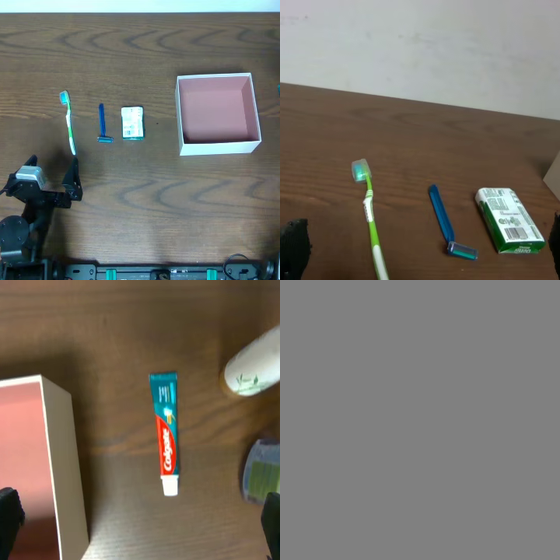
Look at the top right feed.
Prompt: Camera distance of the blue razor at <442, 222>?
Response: Around 30.8 centimeters

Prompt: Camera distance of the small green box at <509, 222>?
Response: Around 30.2 centimeters

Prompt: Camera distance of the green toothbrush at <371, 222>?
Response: Around 28.5 centimeters

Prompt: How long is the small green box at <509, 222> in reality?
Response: Around 8.7 centimeters

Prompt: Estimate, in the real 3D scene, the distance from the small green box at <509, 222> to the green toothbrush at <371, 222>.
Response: Around 16.2 centimeters

